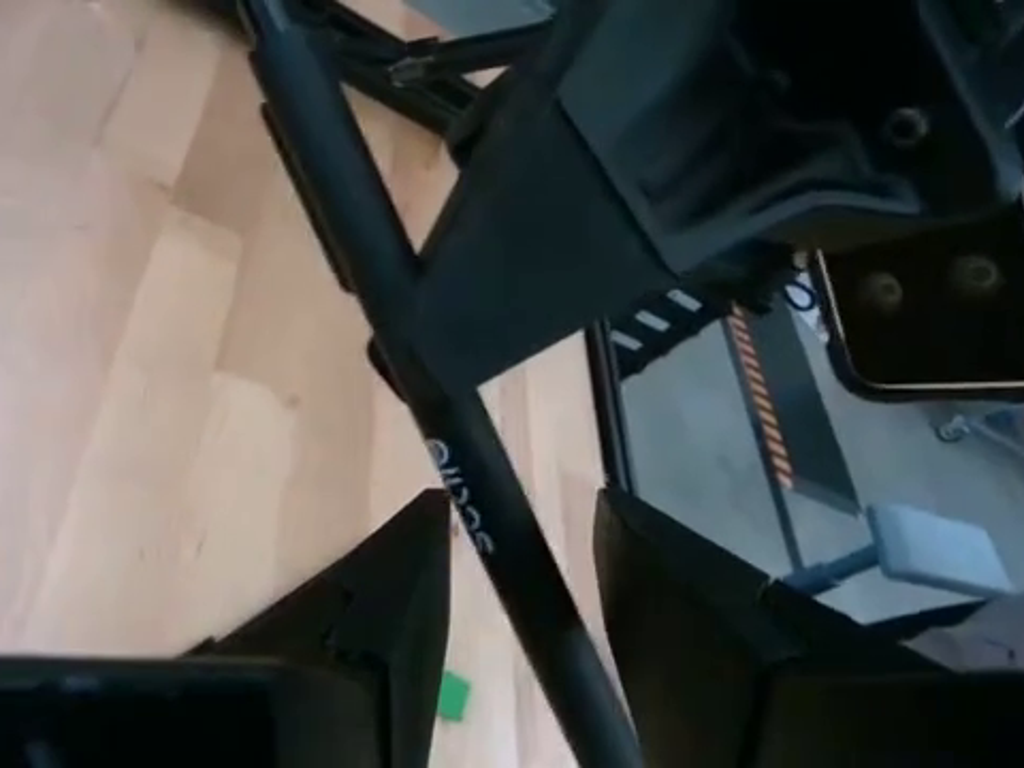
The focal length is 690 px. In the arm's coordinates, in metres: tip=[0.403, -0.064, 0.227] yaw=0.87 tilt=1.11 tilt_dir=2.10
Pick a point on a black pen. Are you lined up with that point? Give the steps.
Black pen: at (485, 534)
Spot straight below the gripper: (512, 511)
Gap right in the image: about -0.004 m
Gap up in the image: about -0.003 m
Image right, in the arm's axes = (cos(yaw), sin(yaw)) = (cos(0.87), sin(0.87)) = (0.645, 0.764)
Image up, in the arm's axes = (-sin(yaw), cos(yaw)) = (-0.764, 0.645)
Move = gap right * image right + gap up * image up = -0.004 * (0.645, 0.764) + (-0.003) * (-0.764, 0.645) = (0.000, -0.005) m
Target = tip + move = (0.403, -0.064) + (0.000, -0.005) = (0.403, -0.069) m
Length of the move = sqrt(0.000^2 + (-0.005)^2) = 0.005 m
Lined up (within 0.02 m)? 0.005 < 0.02, so yes
